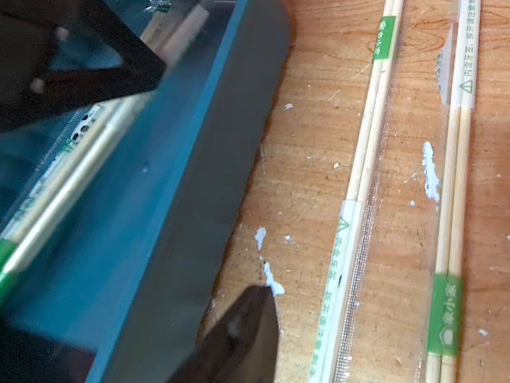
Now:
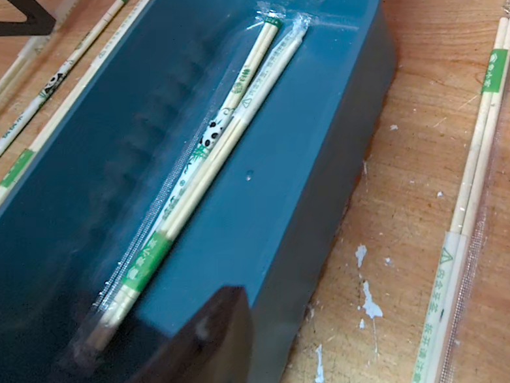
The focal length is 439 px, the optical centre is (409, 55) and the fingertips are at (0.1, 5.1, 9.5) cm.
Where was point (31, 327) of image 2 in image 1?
out of view
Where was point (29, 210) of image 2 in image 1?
out of view
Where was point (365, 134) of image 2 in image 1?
[260, 116]
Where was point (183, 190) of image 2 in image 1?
[41, 188]
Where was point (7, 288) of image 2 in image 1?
out of view
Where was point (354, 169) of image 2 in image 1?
[249, 152]
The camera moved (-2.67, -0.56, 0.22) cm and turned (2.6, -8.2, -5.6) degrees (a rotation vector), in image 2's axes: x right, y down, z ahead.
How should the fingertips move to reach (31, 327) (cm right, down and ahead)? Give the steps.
Same point in image 1: out of view, so can't triangulate
Depth by eye ≈ 22.9 cm
Right of the camera ≈ -19.8 cm
Down from the camera ≈ 13.3 cm
From the fingertips = (right, down, depth) - fingertips = (-19.8, 13.3, 22.9) - (0.1, 5.1, 9.5) = (-19.9, 8.2, 13.4) cm
Between the fingers? no
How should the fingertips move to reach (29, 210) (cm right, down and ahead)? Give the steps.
Same point in image 1: out of view, so can't triangulate
Depth by eye ≈ 23.2 cm
Right of the camera ≈ -20.1 cm
Down from the camera ≈ 7.7 cm
From the fingertips = (right, down, depth) - fingertips = (-20.1, 7.7, 23.2) - (0.1, 5.1, 9.5) = (-20.2, 2.6, 13.7) cm
Between the fingers? no
